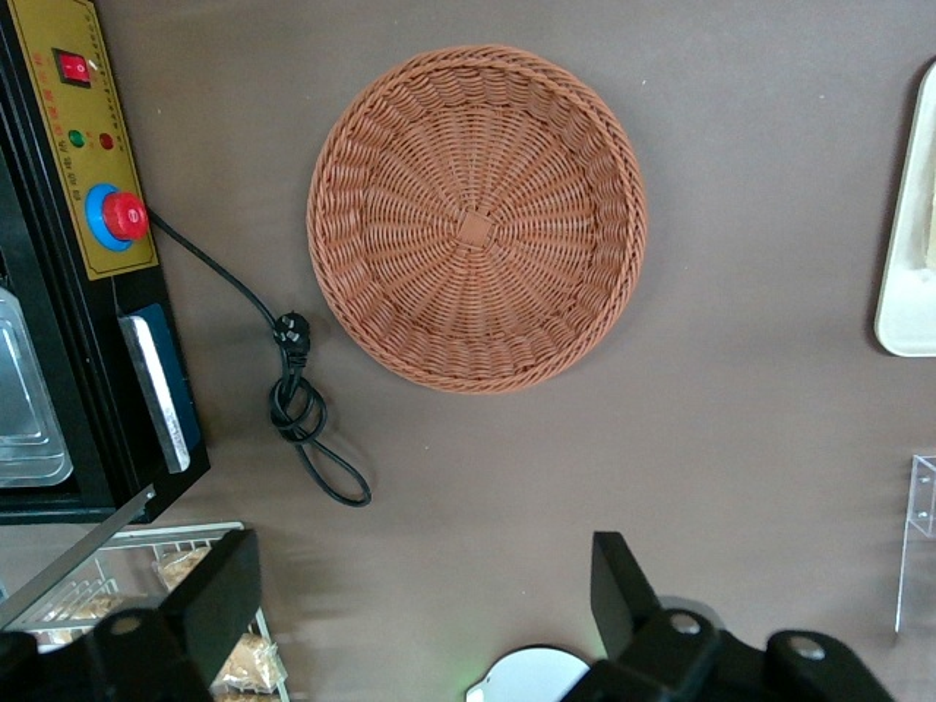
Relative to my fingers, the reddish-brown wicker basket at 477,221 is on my right.
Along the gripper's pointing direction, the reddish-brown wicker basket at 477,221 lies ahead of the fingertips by 15 in.
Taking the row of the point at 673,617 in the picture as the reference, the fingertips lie above it.
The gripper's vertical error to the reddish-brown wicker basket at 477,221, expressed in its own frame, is 5 in up.
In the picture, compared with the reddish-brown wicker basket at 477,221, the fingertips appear lower.
